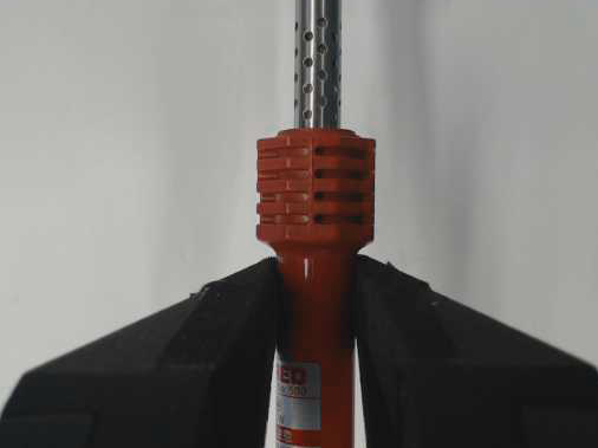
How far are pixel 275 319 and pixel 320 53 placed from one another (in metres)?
0.054

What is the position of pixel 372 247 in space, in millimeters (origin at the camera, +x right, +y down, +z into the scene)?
(21, 7, 221)

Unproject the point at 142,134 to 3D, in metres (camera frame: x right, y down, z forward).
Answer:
(-0.041, -0.024, 0.206)

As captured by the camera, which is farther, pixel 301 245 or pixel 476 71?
pixel 476 71

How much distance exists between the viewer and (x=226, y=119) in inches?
8.14

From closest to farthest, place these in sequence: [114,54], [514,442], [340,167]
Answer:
[514,442]
[340,167]
[114,54]

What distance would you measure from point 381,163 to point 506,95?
40 mm

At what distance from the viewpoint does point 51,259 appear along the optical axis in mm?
212

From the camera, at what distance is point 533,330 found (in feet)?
0.768

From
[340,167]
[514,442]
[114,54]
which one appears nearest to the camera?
[514,442]

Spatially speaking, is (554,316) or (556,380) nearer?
(556,380)

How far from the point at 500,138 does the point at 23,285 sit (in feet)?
0.457

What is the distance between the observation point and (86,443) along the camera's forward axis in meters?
0.070

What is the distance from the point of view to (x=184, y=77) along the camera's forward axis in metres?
0.203

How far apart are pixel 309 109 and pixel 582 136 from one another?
3.97 inches

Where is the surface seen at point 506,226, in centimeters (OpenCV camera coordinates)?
(6.1, 0.1, 22.4)

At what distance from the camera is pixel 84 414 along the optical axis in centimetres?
7.5

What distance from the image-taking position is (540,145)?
0.219 metres

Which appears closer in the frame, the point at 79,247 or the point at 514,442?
the point at 514,442

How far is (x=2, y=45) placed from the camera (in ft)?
0.642

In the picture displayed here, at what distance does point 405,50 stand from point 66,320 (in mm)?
120

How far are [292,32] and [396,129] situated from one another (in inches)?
1.52

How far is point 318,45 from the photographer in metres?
0.157
